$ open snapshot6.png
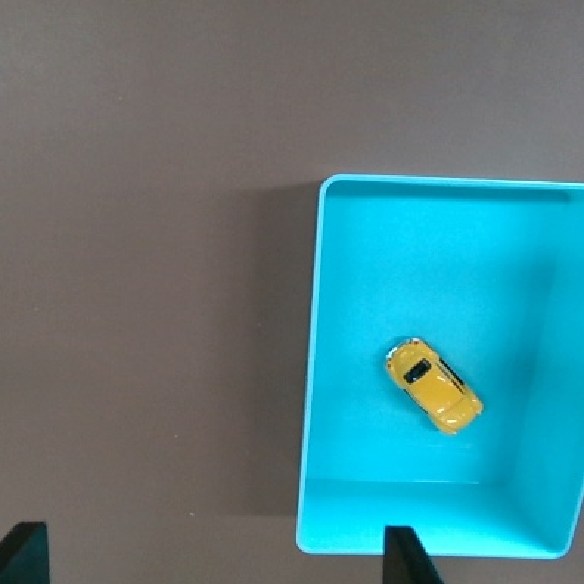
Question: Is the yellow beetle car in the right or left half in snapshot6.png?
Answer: Right

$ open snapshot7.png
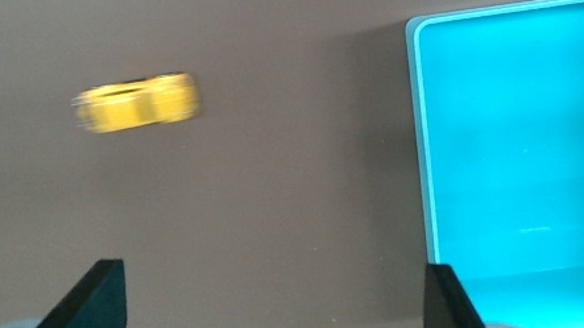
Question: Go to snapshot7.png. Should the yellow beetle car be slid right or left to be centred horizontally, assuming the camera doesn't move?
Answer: Right

